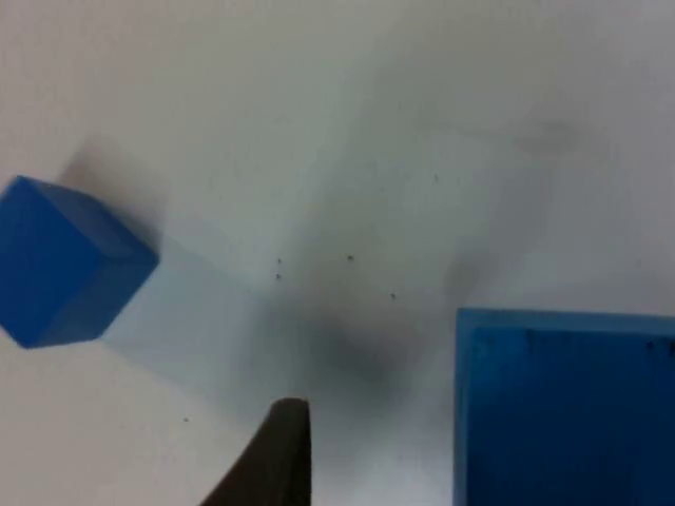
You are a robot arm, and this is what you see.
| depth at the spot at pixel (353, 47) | 0.17 meters |
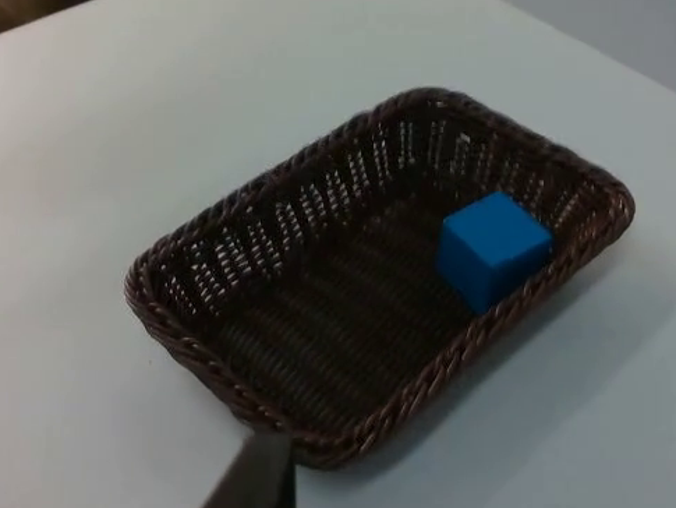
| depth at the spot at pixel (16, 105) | 0.73 meters |
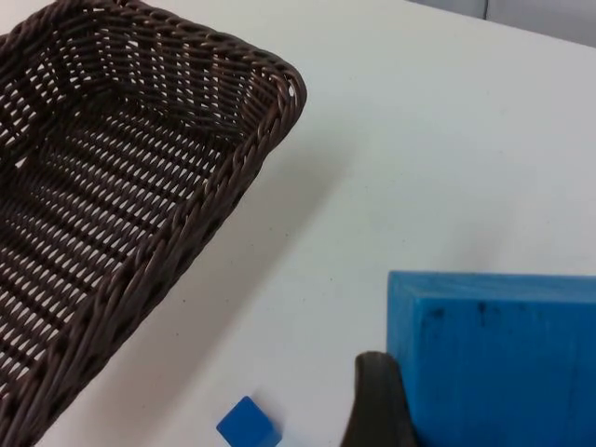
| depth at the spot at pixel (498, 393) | 0.09 meters |
